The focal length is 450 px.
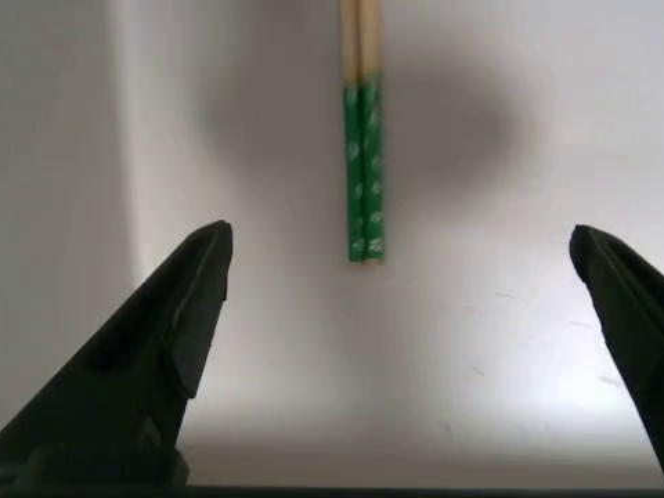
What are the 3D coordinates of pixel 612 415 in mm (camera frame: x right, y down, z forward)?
(126, 75, 193)

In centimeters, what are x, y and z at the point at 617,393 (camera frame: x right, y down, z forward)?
(12.6, 6.4, 18.9)

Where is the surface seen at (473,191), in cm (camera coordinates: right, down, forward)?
(5.7, -2.3, 18.0)

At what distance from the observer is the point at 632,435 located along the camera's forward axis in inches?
7.66

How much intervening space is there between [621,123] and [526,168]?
4.0cm

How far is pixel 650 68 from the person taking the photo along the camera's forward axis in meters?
0.16

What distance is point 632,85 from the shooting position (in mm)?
163

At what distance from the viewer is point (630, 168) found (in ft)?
0.56

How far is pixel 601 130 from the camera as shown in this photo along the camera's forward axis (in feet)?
0.55

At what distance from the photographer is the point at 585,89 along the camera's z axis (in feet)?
0.54

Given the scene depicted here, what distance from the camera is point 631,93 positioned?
164 mm

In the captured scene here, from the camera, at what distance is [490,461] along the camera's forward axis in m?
0.21

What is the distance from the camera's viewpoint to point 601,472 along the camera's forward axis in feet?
0.66
